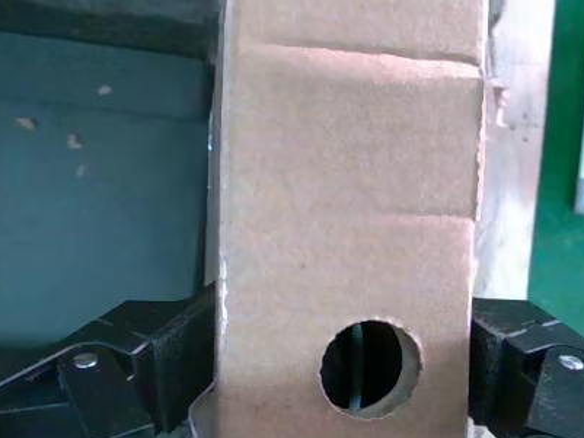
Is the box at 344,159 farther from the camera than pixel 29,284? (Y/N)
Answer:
N.
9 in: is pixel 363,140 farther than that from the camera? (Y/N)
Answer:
N.
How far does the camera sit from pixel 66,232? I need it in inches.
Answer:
About 16.9 in.
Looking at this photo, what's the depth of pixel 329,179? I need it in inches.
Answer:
About 4.9 in.
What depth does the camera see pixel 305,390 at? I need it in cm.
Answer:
About 12.4 cm.
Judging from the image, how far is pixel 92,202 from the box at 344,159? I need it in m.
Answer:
About 0.339 m.
